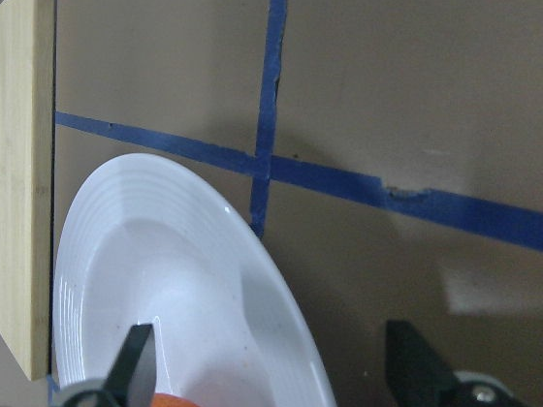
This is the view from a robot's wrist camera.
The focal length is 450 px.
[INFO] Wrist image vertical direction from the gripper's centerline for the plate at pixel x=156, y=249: Up.
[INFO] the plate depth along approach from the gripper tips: 61 mm.
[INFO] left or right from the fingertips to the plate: Left.
